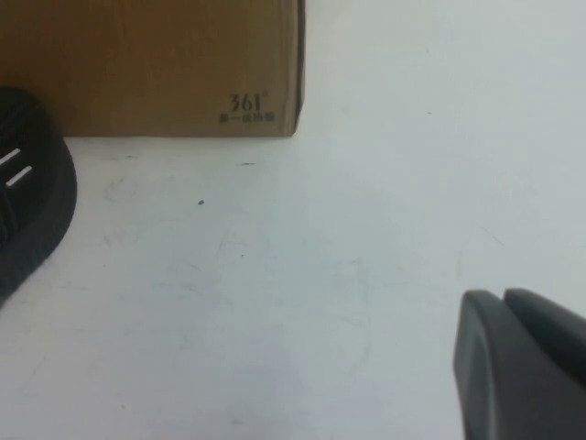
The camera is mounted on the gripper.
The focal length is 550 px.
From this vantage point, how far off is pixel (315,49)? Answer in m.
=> 0.483 m.
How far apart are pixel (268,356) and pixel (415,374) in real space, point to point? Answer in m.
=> 0.065 m.
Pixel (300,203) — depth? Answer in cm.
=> 32.9 cm.
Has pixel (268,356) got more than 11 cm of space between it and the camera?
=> Yep.
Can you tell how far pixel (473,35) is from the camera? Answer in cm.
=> 49.8 cm.
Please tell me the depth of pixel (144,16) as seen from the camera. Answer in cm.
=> 32.6 cm.
